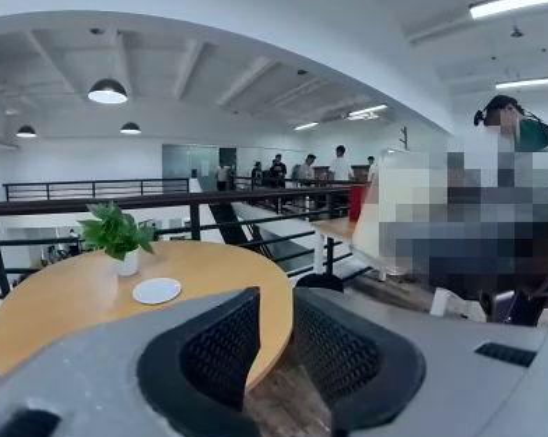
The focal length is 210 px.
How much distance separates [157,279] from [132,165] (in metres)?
5.978

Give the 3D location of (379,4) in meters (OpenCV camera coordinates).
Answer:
(1.526, -2.953, 1.871)

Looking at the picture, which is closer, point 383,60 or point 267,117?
point 383,60

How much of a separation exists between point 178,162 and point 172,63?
291.7 cm

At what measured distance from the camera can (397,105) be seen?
250.0 centimetres

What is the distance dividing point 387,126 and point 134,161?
7248 millimetres

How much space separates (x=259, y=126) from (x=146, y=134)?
3.447 m

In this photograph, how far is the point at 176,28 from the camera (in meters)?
1.006

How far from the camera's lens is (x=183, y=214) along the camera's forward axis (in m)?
5.715

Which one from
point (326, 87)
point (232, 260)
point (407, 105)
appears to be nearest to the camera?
point (232, 260)

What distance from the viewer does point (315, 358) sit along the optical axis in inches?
3.51

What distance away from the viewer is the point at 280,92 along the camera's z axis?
198.80 inches

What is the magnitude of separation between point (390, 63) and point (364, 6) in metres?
0.891

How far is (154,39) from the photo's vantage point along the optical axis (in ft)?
9.090

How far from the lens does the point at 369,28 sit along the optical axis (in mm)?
1940

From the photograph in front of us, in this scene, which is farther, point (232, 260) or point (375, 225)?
point (232, 260)

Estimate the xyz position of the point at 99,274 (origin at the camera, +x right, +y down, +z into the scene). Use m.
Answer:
(-0.653, 0.233, 0.670)

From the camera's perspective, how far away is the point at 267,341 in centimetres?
46.0

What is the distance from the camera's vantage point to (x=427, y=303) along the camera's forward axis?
1.670 meters

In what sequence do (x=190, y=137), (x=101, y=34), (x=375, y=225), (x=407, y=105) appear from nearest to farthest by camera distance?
(x=375, y=225)
(x=101, y=34)
(x=407, y=105)
(x=190, y=137)

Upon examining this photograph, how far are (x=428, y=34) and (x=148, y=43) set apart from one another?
506.5 centimetres

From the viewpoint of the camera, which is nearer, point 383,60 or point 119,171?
point 383,60

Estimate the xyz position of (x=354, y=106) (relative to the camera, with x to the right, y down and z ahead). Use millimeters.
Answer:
(2318, -3137, 5245)
